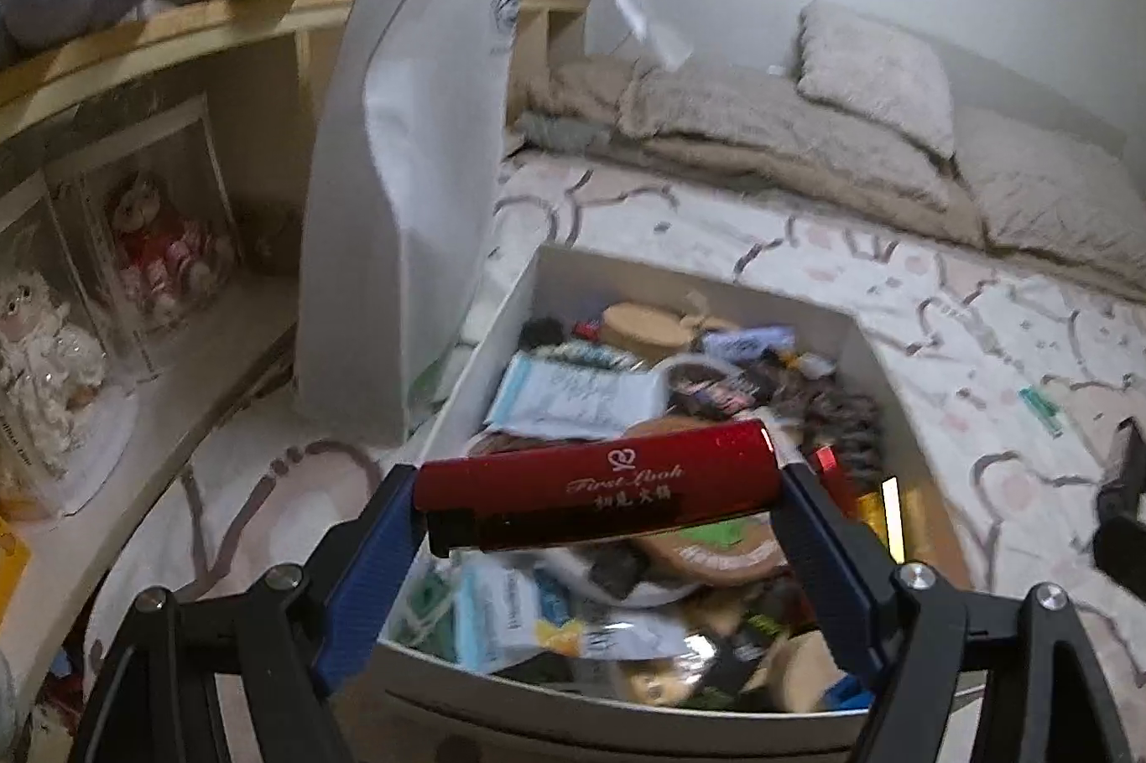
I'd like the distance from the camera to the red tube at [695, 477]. roughly 0.105 m
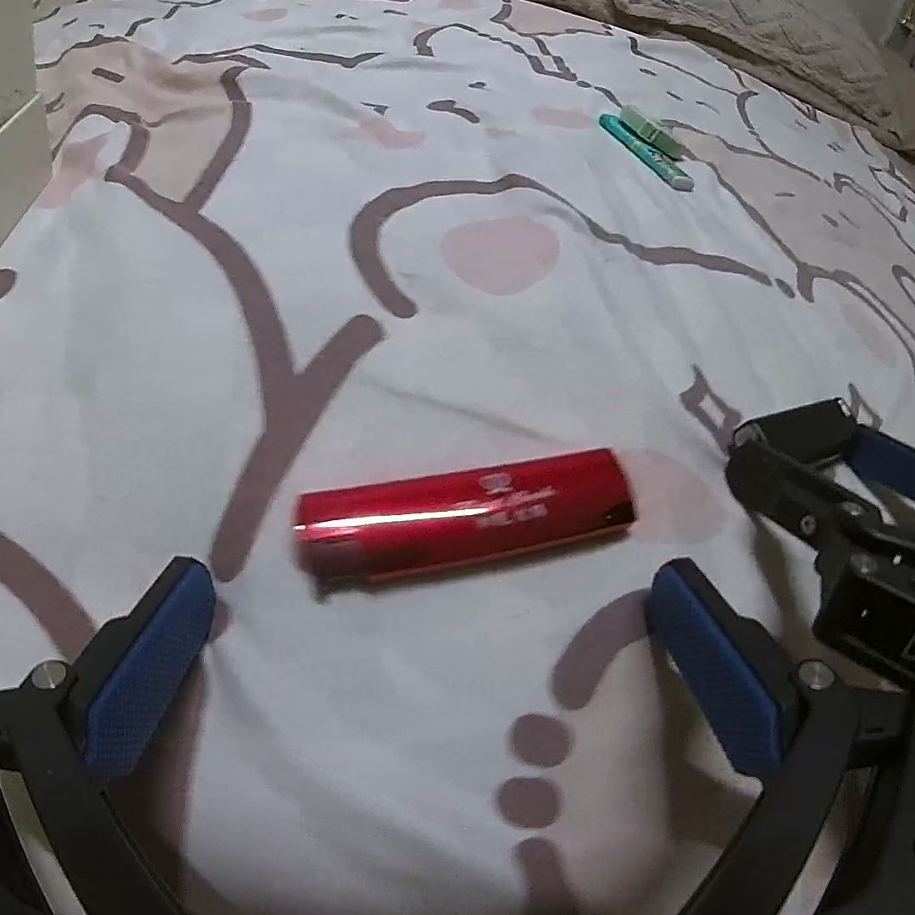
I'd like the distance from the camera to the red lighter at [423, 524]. roughly 0.110 m
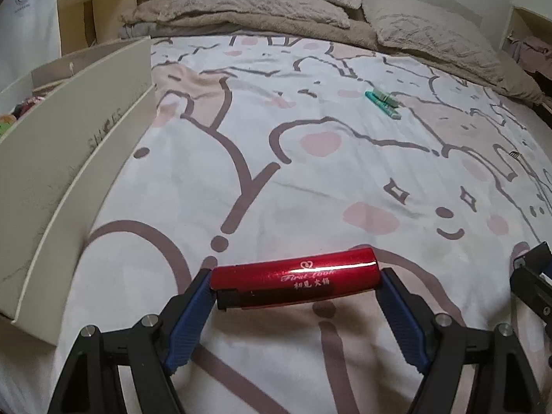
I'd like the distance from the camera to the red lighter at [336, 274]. roughly 0.104 m
